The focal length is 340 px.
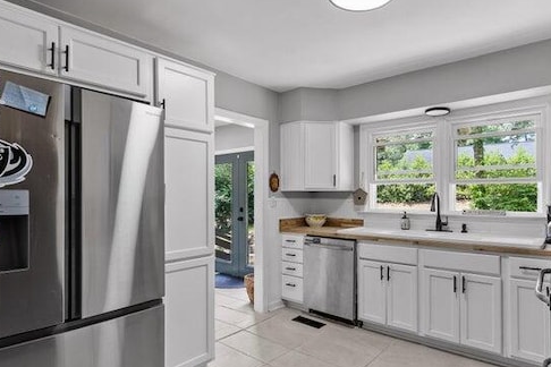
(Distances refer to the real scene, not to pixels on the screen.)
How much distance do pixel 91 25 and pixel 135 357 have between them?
89.5 inches

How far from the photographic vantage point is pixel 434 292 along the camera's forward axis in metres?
2.73

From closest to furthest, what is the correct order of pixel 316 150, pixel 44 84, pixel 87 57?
pixel 44 84 < pixel 87 57 < pixel 316 150

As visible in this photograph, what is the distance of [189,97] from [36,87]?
0.99 metres

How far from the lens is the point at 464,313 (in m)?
2.56

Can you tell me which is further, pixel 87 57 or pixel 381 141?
pixel 381 141

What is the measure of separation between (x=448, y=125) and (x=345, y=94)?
120 cm

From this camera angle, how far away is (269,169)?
394 cm

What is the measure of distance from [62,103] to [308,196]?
3165 mm

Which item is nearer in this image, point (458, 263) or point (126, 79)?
point (126, 79)

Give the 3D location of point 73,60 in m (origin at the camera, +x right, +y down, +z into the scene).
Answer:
(-1.05, -0.64, 1.88)

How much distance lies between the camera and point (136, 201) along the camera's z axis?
1.91 meters

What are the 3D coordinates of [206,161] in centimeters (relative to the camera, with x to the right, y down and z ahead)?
(-50, -16, 253)

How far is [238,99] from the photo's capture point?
12.0 ft

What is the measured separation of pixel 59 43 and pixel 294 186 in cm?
259

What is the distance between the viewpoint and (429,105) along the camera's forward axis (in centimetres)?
324

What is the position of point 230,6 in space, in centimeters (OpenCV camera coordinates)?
(-29, -116, 230)

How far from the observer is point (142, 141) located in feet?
6.39

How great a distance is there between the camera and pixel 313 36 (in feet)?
8.88

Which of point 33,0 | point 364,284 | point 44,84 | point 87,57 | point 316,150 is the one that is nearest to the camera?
point 44,84

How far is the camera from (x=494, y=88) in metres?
2.85

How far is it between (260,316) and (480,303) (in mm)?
2174
